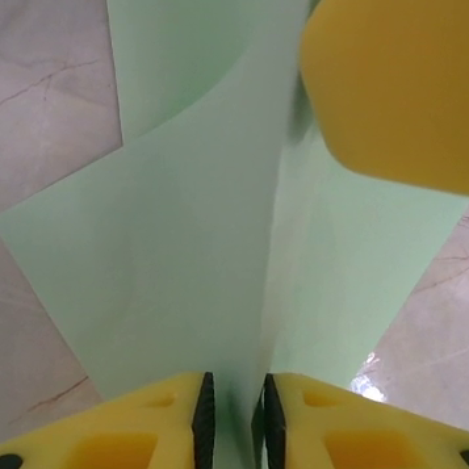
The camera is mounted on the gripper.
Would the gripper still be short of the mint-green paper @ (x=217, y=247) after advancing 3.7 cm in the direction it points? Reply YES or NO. NO
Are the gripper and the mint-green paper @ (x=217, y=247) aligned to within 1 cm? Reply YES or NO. NO
